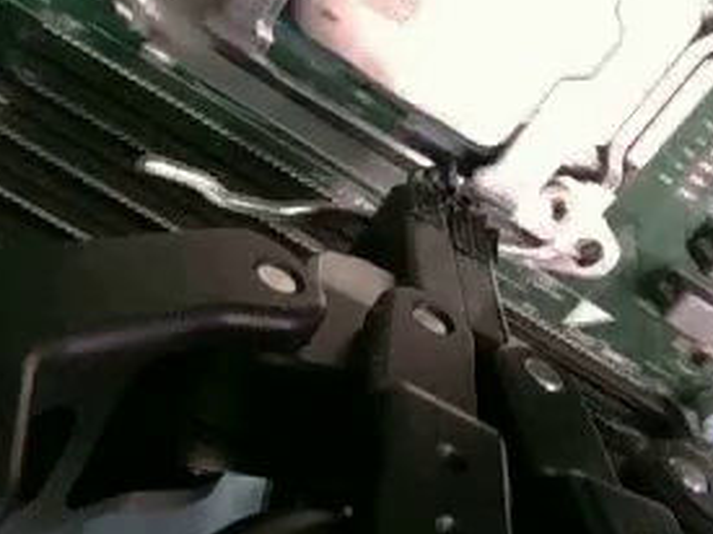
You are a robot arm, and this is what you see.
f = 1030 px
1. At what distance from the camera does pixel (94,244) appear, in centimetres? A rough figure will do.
Pixel (94,244) sits about 10 cm away.
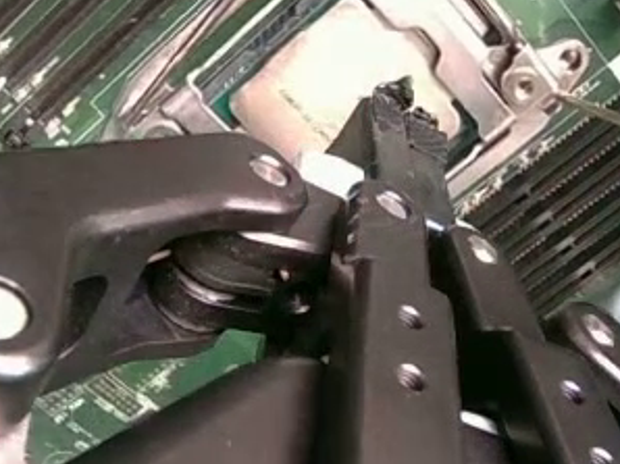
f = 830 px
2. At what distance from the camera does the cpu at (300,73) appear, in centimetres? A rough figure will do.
The cpu at (300,73) sits about 18 cm away.
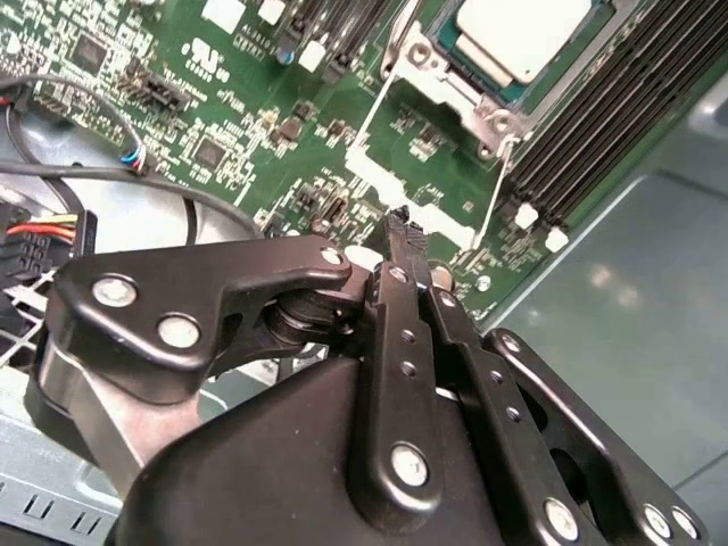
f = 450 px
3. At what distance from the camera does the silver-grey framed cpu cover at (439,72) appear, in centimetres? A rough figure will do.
The silver-grey framed cpu cover at (439,72) sits about 18 cm away.
